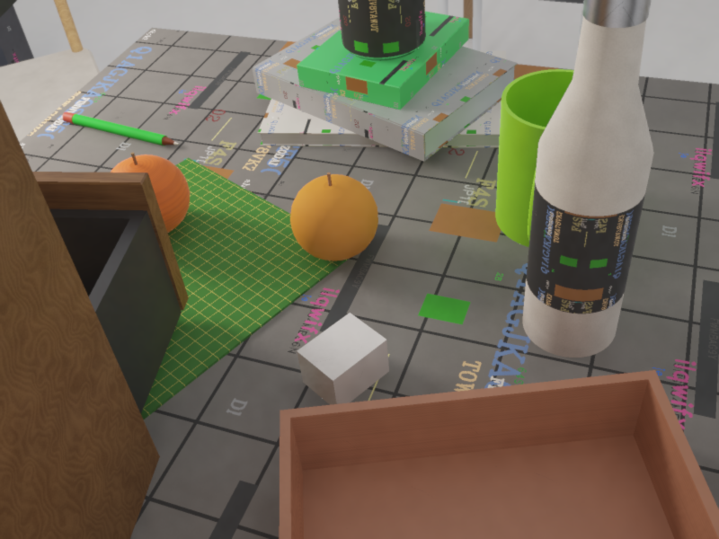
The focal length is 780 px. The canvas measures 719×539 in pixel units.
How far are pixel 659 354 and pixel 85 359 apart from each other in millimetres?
340

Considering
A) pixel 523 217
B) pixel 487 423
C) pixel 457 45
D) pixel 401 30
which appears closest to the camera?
pixel 487 423

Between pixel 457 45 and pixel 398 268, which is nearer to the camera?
pixel 398 268

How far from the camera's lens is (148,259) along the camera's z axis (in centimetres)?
47.6

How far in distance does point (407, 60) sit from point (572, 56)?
2.142 m

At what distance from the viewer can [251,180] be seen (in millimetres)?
660

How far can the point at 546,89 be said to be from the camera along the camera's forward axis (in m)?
0.562

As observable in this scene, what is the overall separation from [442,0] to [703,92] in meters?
1.487

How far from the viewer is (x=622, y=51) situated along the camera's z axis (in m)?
0.366

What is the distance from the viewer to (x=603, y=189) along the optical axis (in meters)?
0.402

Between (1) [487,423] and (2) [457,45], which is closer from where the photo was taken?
(1) [487,423]

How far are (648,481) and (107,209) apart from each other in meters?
0.350

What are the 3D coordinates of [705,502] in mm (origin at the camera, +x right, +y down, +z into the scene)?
(158, 107, 356)

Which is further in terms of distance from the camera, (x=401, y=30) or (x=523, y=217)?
(x=401, y=30)

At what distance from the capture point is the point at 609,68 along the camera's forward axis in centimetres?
37.1

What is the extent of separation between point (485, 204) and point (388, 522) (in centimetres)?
28.3

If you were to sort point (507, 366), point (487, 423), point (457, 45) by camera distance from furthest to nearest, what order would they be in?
point (457, 45), point (507, 366), point (487, 423)

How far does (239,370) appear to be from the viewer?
506mm

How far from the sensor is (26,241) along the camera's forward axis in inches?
12.46

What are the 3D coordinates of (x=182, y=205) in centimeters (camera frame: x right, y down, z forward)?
(-13.4, -4.9, 59.1)

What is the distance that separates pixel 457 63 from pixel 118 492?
47.1cm

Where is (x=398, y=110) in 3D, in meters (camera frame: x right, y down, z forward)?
(0.032, -0.132, 0.647)

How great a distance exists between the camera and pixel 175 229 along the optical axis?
616mm
